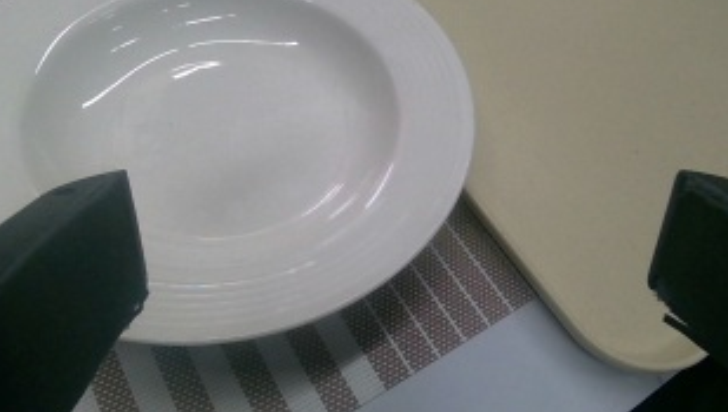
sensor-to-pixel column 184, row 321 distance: 16.1 centimetres
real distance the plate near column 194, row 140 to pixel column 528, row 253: 15.5 centimetres
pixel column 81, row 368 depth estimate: 7.1 centimetres
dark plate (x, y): can't see any dark plate
